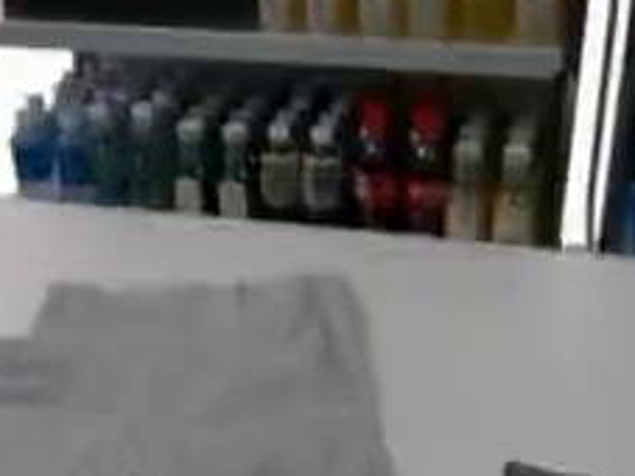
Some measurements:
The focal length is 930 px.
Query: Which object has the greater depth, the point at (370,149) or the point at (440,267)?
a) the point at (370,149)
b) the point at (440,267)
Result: a
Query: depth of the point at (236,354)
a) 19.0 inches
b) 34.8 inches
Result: a
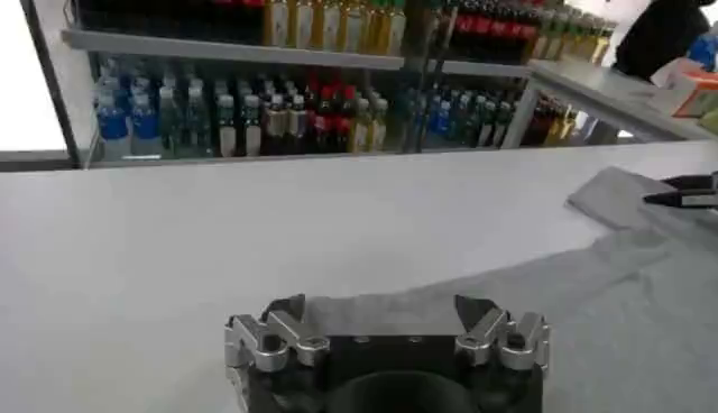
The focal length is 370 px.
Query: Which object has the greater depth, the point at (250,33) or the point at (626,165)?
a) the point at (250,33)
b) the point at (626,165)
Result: a
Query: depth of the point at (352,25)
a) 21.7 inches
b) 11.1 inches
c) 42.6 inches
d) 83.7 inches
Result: c
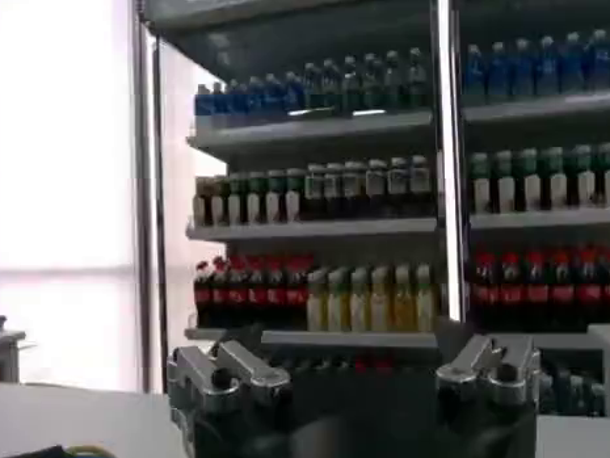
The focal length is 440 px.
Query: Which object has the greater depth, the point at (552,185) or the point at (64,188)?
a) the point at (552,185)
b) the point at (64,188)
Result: b
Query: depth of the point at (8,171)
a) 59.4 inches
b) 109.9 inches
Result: b
